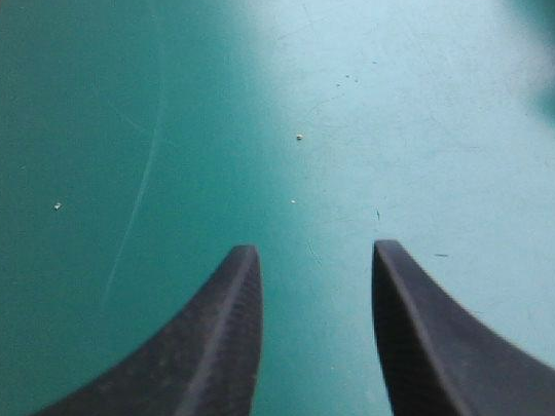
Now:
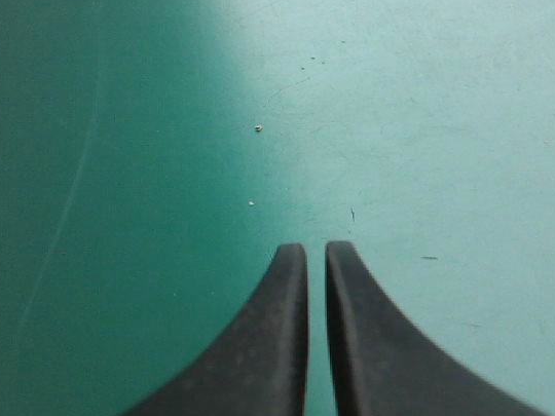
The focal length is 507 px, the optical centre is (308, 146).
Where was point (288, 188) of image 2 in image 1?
[324, 190]
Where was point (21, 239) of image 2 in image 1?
[101, 222]
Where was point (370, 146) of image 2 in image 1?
[395, 157]
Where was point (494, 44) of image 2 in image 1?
[508, 71]
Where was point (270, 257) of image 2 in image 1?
[310, 248]
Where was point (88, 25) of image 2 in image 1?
[150, 35]
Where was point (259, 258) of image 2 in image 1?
[300, 248]
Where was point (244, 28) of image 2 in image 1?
[287, 45]
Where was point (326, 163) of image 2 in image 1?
[357, 171]
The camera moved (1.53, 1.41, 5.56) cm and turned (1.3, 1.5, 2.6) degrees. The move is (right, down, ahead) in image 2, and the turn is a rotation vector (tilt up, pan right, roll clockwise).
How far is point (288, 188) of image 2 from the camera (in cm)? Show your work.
In image 1: (324, 190)
Lens distortion: small
Without the rotation = (324, 190) rotated by (-1.3, -1.5, -2.6) degrees = (313, 201)
Shift in x = 313 − 288 = 25 px
Pixels from centre = 313 − 308 = 5 px
Depth = (focal length × move right − pixels from centre × move ahead) / shift = (507 × 1.53 − 5 × 5.56) / 25 = (775.71 − 27.8) / 25 = 747.91 / 25 = 29.9 cm
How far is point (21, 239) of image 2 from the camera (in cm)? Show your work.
In image 1: (101, 222)
Lens distortion: small
Without the rotation = (101, 222) rotated by (-1.3, -1.5, -2.6) degrees = (88, 244)
Shift in x = 88 − 21 = 67 px
Pixels from centre = 88 − 308 = -220 px
Depth = (focal length × move right − pixels from centre × move ahead) / shift = (507 × 1.53 − (-220) × 5.56) / 67 = (775.71 − (-1223.2)) / 67 = 1998.91 / 67 = 29.8 cm
